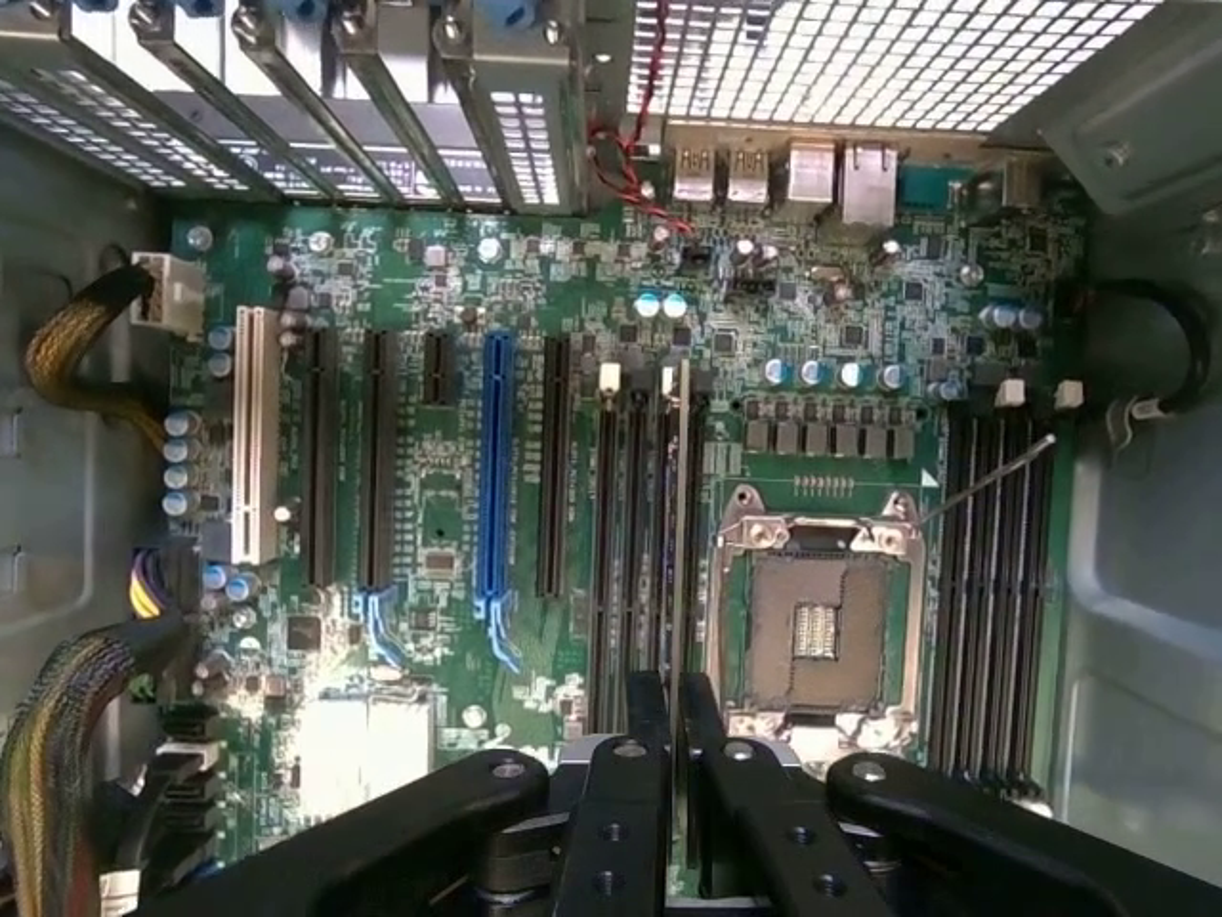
For someone facing the lens head-on, which arm, left or right, would have to reach across their body to touch the CPU socket? Format: JSON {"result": "right"}
From the middle of the image, which direction, right or left, should a sideways sweep go so that it meets the CPU socket on its way to the border? Format: JSON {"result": "right"}
